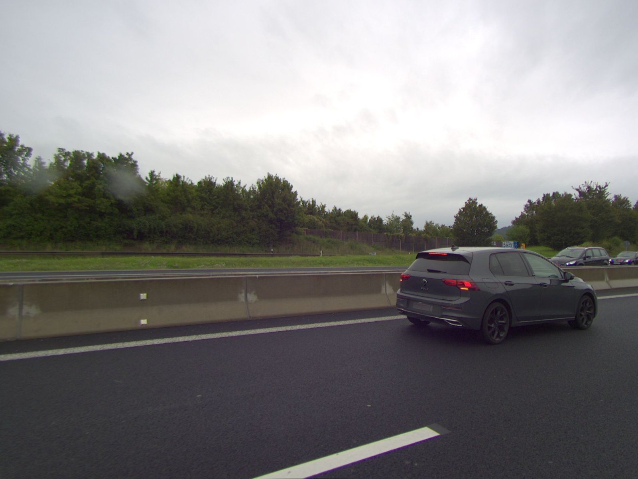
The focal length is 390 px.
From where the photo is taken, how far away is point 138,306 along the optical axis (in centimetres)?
665

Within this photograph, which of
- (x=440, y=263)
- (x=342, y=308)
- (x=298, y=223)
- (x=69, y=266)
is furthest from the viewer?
(x=298, y=223)

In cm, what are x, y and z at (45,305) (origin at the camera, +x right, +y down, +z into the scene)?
(-418, 96, 595)

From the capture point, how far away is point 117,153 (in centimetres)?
4618

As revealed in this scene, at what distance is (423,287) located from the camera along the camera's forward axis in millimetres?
5644

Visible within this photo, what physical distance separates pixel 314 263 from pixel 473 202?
1404 inches

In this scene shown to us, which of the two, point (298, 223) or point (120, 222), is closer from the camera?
point (120, 222)

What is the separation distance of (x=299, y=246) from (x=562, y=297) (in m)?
53.4

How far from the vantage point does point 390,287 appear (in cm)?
617

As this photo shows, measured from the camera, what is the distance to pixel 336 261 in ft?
93.6

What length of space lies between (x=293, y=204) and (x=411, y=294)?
5383cm

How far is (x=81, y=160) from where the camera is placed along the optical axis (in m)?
42.1

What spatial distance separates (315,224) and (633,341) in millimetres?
63824

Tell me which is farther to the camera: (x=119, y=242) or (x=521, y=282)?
(x=119, y=242)

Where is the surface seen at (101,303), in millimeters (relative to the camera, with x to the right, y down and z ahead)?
(-3527, 988, 6318)

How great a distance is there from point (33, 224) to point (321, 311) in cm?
4108

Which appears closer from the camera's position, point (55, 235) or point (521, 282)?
point (521, 282)

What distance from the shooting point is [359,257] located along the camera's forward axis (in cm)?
3185

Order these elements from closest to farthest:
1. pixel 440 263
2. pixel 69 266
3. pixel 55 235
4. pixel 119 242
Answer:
1. pixel 440 263
2. pixel 69 266
3. pixel 55 235
4. pixel 119 242

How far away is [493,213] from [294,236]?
97.0ft

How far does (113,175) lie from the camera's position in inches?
1705

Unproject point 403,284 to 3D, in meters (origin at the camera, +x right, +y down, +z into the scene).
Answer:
(1.28, 0.66, 5.94)

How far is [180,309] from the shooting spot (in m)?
6.89
